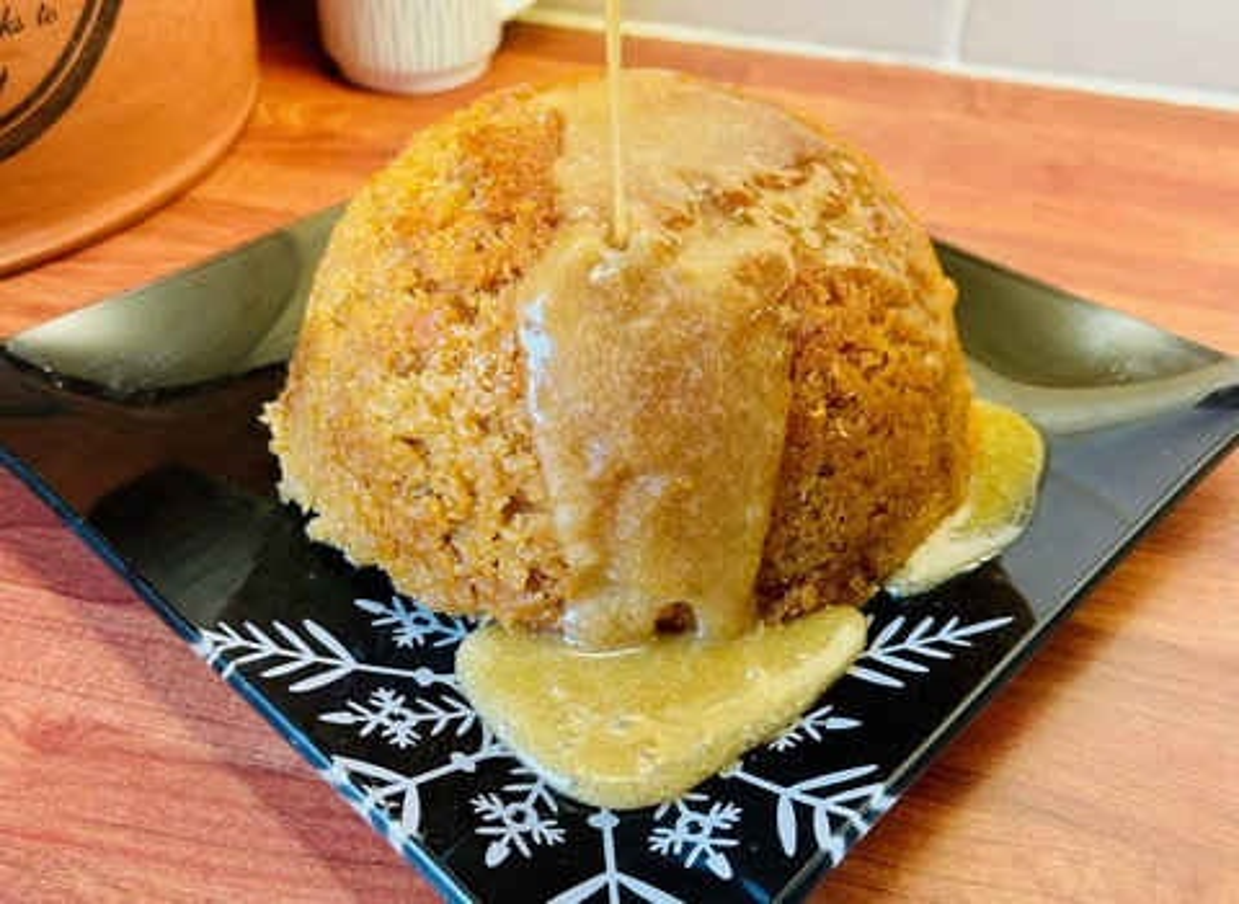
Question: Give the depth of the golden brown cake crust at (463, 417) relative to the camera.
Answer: 397 mm

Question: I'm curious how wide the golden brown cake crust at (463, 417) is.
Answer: 150 mm

